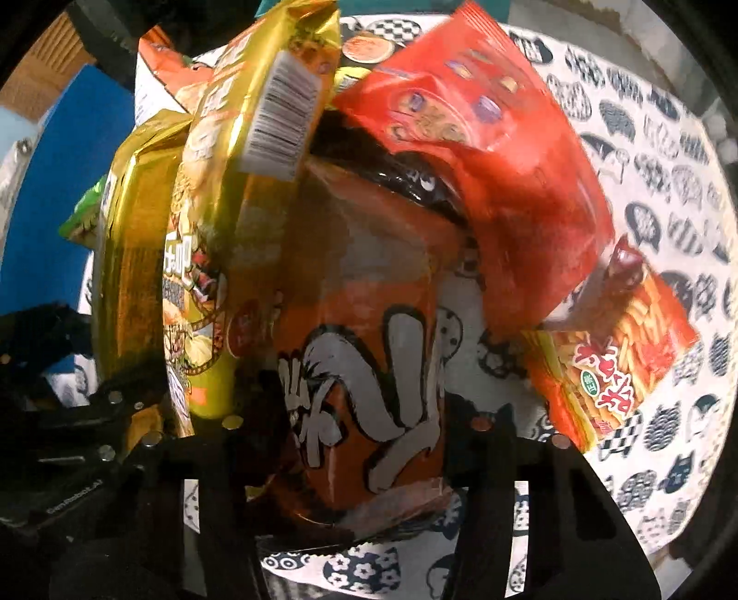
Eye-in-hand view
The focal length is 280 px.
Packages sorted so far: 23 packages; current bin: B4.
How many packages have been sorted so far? So far, 23 packages have been sorted.
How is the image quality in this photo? It is somewhat soft and grainy, with dark corners.
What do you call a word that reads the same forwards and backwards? A palindrome
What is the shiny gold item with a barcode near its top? A snack package
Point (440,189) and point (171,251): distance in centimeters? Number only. 12
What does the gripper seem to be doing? Picking up a packaged item
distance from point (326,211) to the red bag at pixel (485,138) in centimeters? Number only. 6
